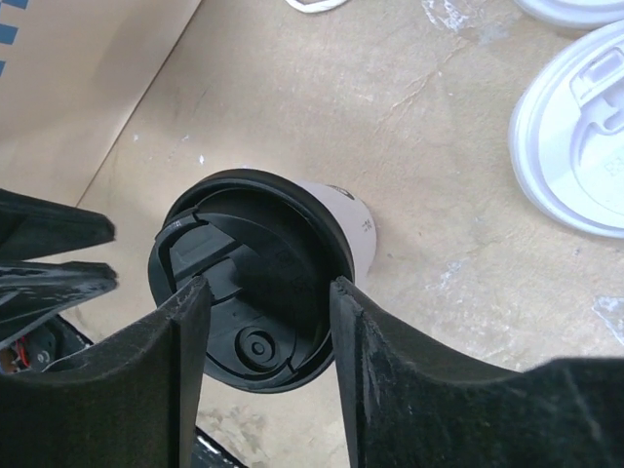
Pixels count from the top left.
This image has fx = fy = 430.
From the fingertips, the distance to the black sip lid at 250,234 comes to 0.019 m.
